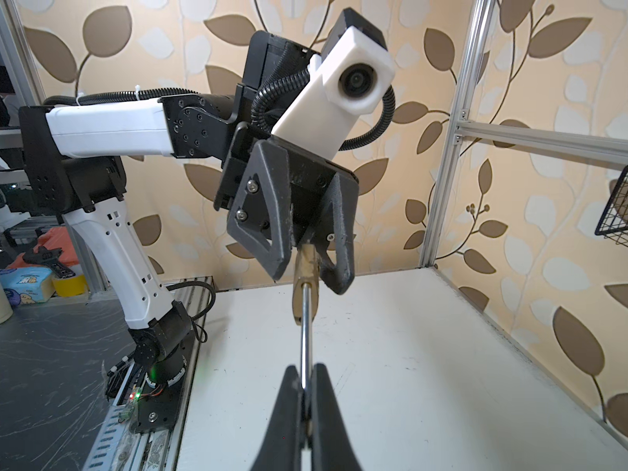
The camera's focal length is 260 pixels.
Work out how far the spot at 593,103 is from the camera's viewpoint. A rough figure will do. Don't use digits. forty-eight centimetres
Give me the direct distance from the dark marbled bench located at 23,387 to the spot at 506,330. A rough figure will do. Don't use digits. one hundred four centimetres
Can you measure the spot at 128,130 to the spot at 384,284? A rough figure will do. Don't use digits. seventy-one centimetres
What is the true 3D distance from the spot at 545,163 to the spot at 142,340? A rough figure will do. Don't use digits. eighty-four centimetres
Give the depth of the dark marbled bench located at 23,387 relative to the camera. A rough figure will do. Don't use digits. forty-nine centimetres
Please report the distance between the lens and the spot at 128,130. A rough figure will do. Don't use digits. twenty-seven centimetres
